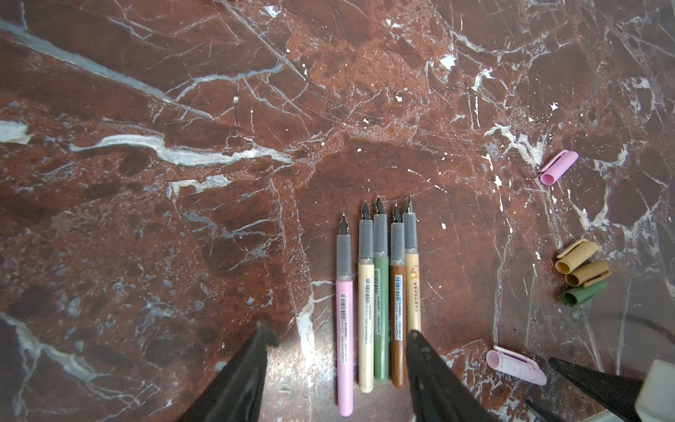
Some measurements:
Scanning the image from right to left, is the pink pen cap located at (x=566, y=157) passed before the cream pen located at (x=366, y=261)?
Yes.

If you push the brown pen located at (x=397, y=273) sideways from its left side, as seen from the camera, does it move away from the gripper or toward the gripper?
Away from the gripper.

Sweeping your gaze up the frame from its lower edge, which would you notice first, the pink pen cap located at (x=566, y=157) or the cream pen located at (x=366, y=261)?
The cream pen.

Rotate the picture so its left edge becomes the top. Is the cream pen located at (x=366, y=261) now above or below the pink pen cap located at (x=566, y=157)?
Above.

With image rows numbered from the top starting at zero, is the row number of the pink pen cap located at (x=566, y=157) smaller than that of the brown pen located at (x=397, y=273)?
Yes.

First claim: the pink pen cap located at (x=566, y=157) is closer to the camera than the cream pen located at (x=366, y=261). Second claim: the cream pen located at (x=366, y=261) is closer to the camera than the pink pen cap located at (x=566, y=157). Which should be accepted, the second claim or the first claim?
The second claim.

